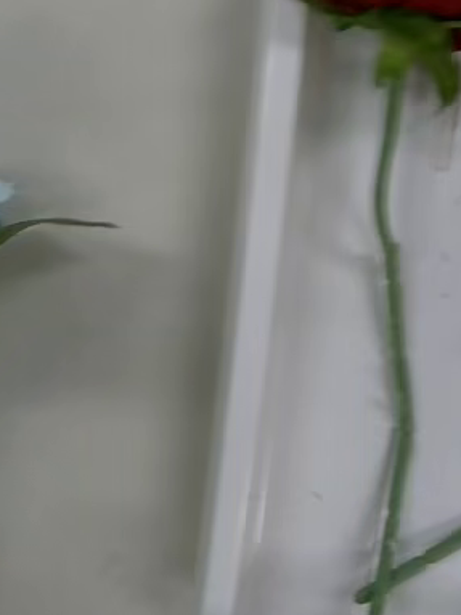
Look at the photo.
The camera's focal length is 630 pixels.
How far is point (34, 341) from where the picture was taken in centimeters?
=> 28.1 centimetres
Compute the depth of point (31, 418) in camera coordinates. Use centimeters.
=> 28.5 centimetres
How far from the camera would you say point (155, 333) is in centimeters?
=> 27.7 centimetres
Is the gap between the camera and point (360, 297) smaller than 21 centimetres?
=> nope
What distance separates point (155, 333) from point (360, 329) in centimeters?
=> 8.7 centimetres
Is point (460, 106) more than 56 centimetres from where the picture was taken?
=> nope
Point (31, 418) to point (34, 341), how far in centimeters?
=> 3.7 centimetres
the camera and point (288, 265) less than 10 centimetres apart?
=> nope
